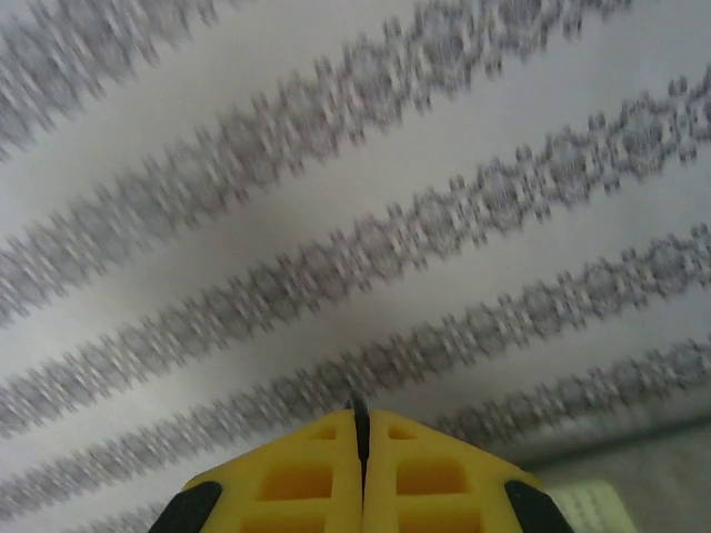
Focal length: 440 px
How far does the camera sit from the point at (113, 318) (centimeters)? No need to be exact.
Looks like 48 centimeters.

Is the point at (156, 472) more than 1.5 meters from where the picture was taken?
no

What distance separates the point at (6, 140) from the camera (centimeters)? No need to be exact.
I'd estimate 39 centimeters.

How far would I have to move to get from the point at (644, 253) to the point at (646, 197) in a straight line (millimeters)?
Approximately 57 millimeters.

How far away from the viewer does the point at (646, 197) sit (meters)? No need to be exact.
Roughly 0.38 meters from the viewpoint.

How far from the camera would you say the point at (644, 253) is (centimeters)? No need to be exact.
I'd say 40 centimeters.

